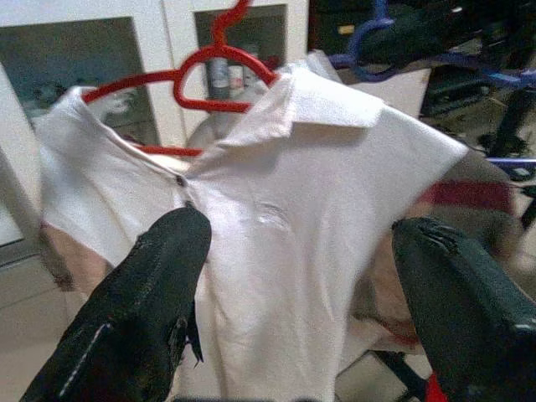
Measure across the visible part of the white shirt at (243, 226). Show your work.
Actual size ~ 29.5 cm
Edges: (46, 119), (353, 286)
Size in pixels = sqrt((353 - 46)**2 + (286 - 119)**2) = 349 px
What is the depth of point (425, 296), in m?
0.084
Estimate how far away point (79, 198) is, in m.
0.322
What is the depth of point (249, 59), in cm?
21.7
